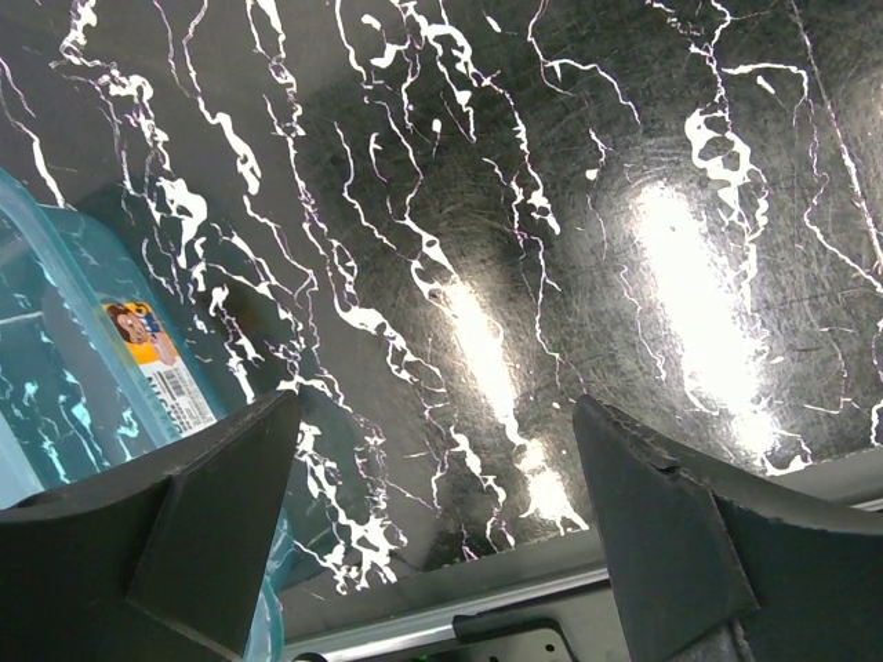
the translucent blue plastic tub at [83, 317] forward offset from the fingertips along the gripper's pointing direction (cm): 11
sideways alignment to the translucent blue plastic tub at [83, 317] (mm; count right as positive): -190
